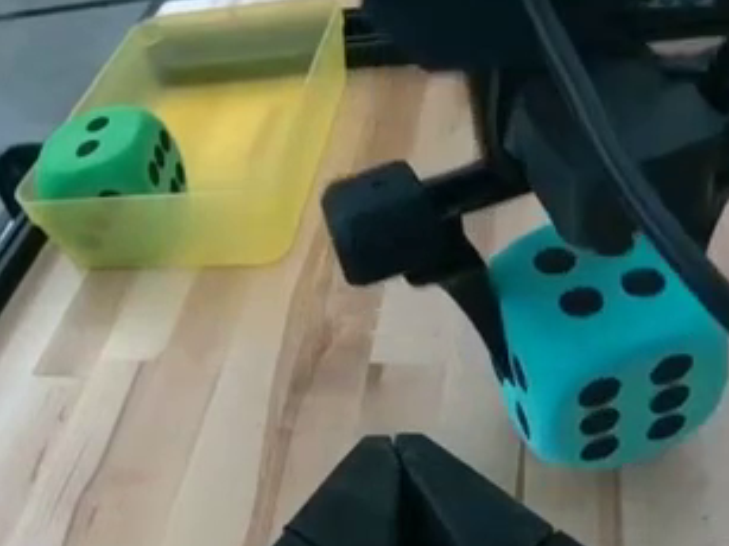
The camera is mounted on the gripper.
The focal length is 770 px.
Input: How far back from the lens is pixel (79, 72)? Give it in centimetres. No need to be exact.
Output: About 292 cm
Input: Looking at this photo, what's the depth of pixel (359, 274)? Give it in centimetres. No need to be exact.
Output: About 28 cm
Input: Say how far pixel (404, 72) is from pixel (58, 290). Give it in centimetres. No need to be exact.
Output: About 33 cm
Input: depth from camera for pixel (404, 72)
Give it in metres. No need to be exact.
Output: About 0.65 m
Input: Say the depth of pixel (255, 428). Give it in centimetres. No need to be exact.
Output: About 41 cm
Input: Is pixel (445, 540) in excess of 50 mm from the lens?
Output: Yes
